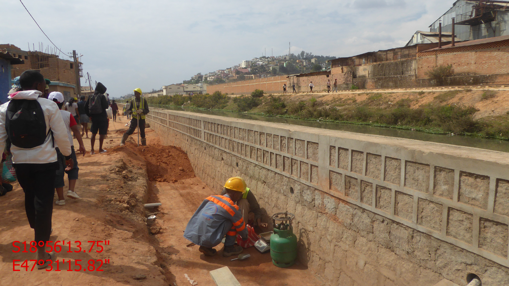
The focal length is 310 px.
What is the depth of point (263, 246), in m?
5.34
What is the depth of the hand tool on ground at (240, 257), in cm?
511.3
